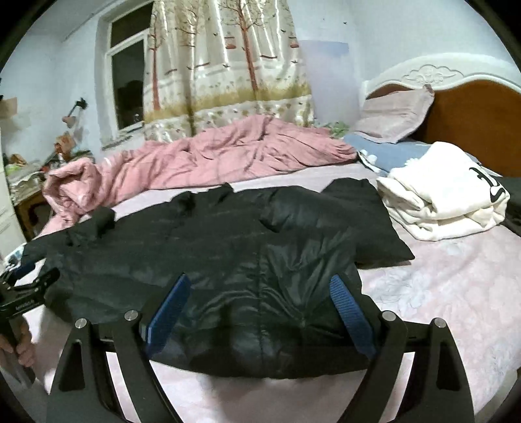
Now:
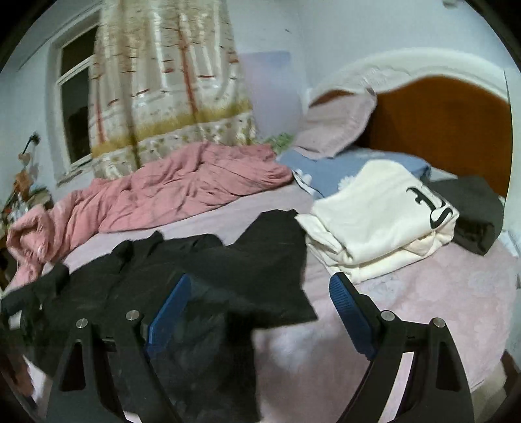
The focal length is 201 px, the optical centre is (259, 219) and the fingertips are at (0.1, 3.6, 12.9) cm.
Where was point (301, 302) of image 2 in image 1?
[399, 242]
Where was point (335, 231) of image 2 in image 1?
[418, 190]
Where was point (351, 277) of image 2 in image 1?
[431, 233]
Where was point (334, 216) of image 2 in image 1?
[413, 180]
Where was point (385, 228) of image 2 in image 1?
[457, 193]
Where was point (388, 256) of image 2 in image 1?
[459, 219]
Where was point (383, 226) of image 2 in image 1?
[456, 191]
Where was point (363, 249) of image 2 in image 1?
[443, 207]
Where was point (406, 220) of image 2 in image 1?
[473, 189]
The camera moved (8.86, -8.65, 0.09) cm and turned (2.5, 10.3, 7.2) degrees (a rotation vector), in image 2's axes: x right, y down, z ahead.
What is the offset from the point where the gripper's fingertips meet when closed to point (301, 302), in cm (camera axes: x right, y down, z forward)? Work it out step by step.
Same point in image 1: (399, 242)
Lens distortion: too large to triangulate
Estimated depth ≈ 23.6 cm
Right of the camera ≈ 5.3 cm
Down from the camera ≈ 10.7 cm
From the fingertips = (right, down, depth) - fingertips = (5.3, 10.7, 23.6) - (0.1, 3.6, 12.9) = (5.2, 7.1, 10.7) cm
Is that point where the fingertips would close? no
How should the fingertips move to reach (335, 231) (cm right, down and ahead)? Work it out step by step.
Same point in image 1: (418, 190)
Lens distortion: too large to triangulate
Estimated depth ≈ 30.0 cm
Right of the camera ≈ 12.0 cm
Down from the camera ≈ 2.0 cm
From the fingertips = (right, down, depth) - fingertips = (12.0, 2.0, 30.0) - (0.1, 3.6, 12.9) = (11.9, -1.6, 17.1) cm
Is that point where the fingertips would close? no
